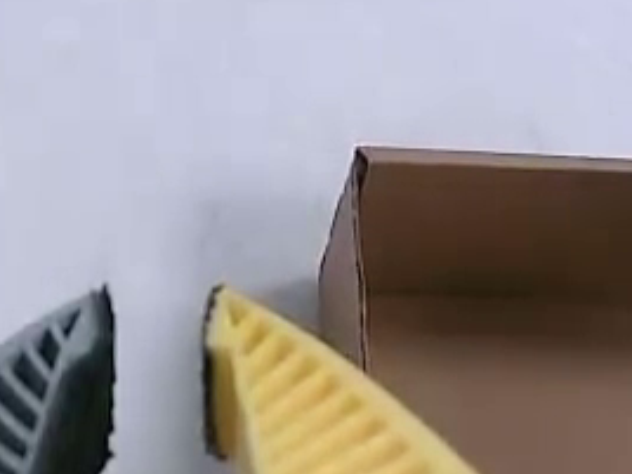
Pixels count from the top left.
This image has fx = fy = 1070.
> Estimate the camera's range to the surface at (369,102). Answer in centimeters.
About 32.1 centimeters.
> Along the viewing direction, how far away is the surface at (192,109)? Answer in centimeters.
About 30.7 centimeters.
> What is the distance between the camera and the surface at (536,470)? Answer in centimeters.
About 26.8 centimeters.
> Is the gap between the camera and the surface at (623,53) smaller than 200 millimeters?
No.
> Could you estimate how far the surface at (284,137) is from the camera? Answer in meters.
About 0.310 meters.
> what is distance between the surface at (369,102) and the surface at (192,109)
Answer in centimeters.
About 5.4 centimeters.
